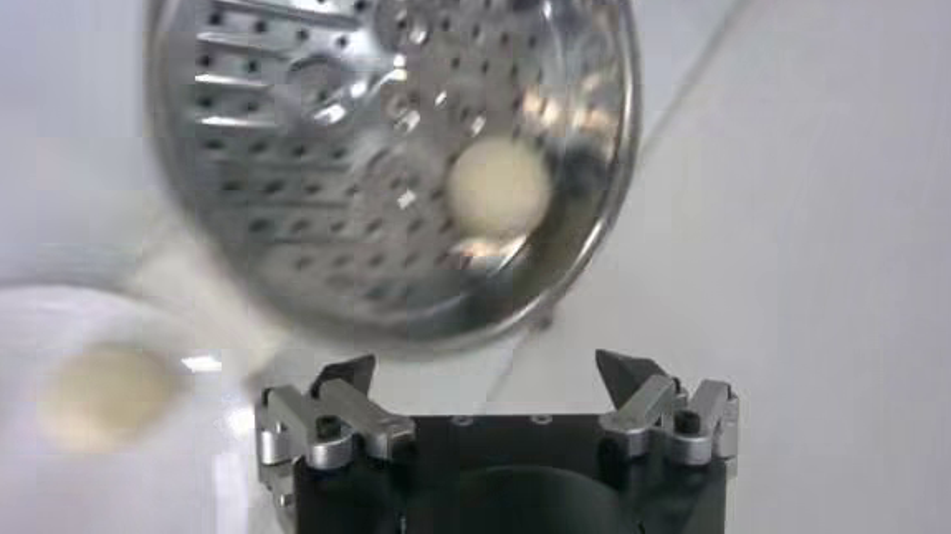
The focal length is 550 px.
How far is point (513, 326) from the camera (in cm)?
34.1
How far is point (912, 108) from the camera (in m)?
0.538
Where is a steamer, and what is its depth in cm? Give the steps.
Location: (311, 124)
Opposite edges: (154, 143), (637, 143)
Apparent size = 637 - 154 = 483 px
True size ≈ 28.6 cm
Depth = focal length · true size / apparent size = 550 · 28.6 / 483 = 32.6 cm
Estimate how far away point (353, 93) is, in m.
0.329
